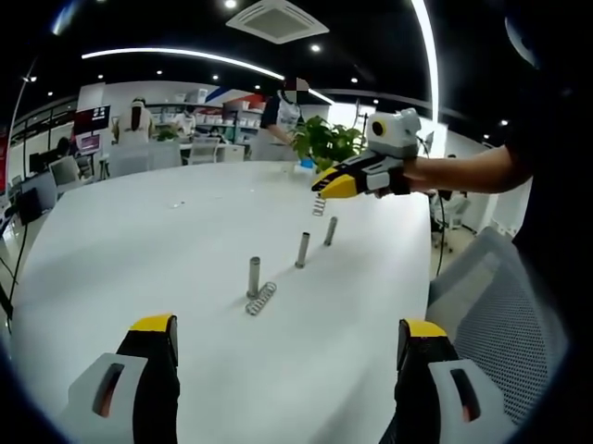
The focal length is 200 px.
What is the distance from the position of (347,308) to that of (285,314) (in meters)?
0.083

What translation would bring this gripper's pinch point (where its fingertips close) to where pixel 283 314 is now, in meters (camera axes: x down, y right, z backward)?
(0.043, -0.015, -0.099)

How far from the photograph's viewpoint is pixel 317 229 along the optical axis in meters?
0.444

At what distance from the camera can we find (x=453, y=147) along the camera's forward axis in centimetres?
333.3

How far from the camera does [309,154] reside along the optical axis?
0.879 m

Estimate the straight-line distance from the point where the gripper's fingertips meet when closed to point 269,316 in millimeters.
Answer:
107

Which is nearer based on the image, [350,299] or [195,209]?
[350,299]

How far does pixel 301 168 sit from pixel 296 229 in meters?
0.971

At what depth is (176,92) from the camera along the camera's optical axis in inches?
119.17

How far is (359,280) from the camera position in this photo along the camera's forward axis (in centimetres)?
29.4

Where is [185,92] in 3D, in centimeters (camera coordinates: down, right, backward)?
(-314.4, -250.1, -320.3)

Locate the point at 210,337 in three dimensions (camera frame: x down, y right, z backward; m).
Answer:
(0.112, -0.086, -0.166)

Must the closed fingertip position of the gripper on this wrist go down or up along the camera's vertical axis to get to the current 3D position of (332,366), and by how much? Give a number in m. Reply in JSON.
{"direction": "down", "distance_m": 0.079}

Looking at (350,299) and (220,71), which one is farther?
(220,71)

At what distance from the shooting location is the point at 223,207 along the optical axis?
48.0 centimetres

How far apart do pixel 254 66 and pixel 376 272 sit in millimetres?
4837

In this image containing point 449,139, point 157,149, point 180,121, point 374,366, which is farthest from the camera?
point 449,139

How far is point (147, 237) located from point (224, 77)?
527.0cm

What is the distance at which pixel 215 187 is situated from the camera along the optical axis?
25.12 inches

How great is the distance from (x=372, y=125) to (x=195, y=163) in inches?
110.90

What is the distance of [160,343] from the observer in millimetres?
58

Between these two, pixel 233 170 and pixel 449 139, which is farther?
pixel 449 139

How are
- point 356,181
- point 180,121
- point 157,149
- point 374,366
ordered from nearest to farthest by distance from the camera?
point 374,366
point 356,181
point 157,149
point 180,121

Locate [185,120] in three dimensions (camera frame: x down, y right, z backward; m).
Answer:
(-1.961, -1.961, -2.765)

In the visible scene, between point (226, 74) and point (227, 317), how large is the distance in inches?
215.41

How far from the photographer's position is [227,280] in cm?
25.0

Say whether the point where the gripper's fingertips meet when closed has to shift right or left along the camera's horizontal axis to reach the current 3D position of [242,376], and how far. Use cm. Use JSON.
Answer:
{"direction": "left", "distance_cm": 5.0}
